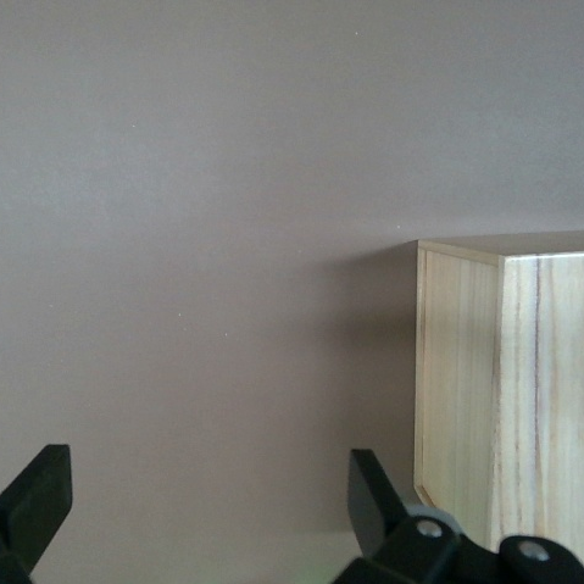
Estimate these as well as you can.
**From the fingertips, how far forward (along the gripper axis) is the box at [523, 402]? Give it in cm.**
24.5 centimeters.

**sideways offset the box at [523, 402] vs gripper
Give it in cm.**
25.9 centimeters right.

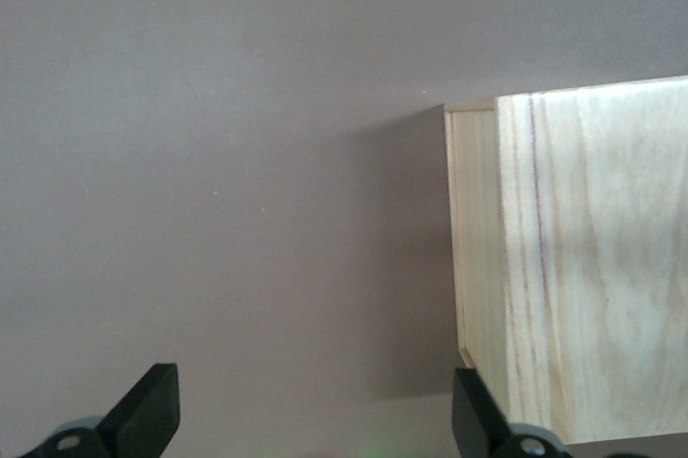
**From the fingertips, how far forward (along the gripper axis) is the wooden box at [607, 263]? Give it in cm.**
26.2 centimeters.

**sideways offset the wooden box at [607, 263] vs gripper
Give it in cm.**
25.0 centimeters right.

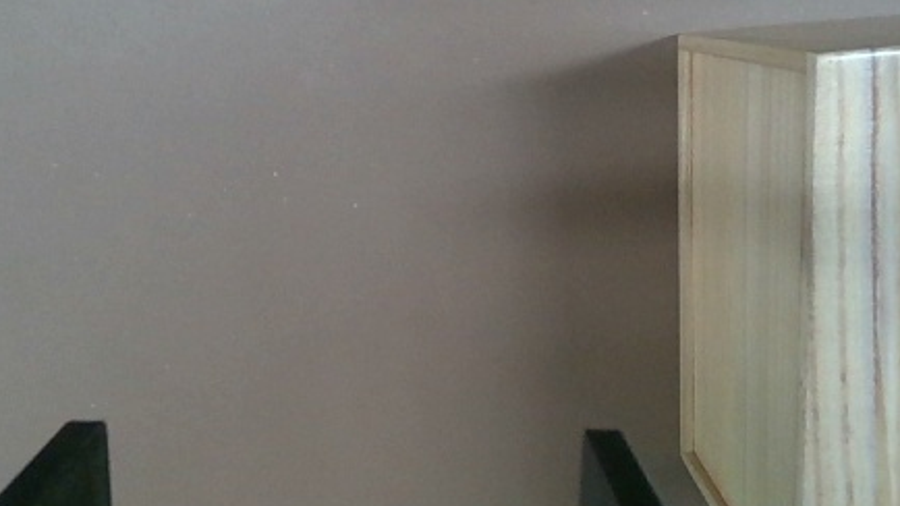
**From the fingertips, how far forward (along the gripper axis) is the box at [857, 310]? Give it in cm.**
24.8 centimeters.

**sideways offset the box at [857, 310] vs gripper
Give it in cm.**
24.9 centimeters right.

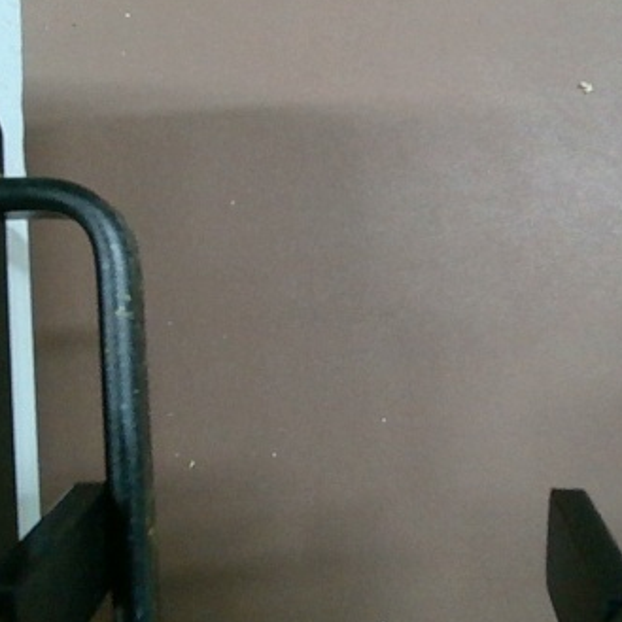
**sideways offset the handle at [123, 360] vs gripper
Give it in cm.**
3.9 centimeters left.

